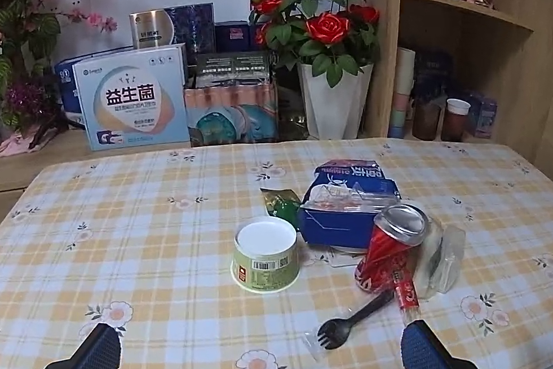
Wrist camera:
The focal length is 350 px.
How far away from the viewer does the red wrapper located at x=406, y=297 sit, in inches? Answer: 13.8
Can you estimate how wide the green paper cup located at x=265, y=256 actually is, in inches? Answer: 3.0
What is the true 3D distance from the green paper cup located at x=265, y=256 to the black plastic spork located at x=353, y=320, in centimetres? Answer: 11.7
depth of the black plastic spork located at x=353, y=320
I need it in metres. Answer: 0.345
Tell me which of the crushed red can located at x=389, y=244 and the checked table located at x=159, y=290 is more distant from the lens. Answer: checked table
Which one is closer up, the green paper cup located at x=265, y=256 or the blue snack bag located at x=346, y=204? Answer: green paper cup
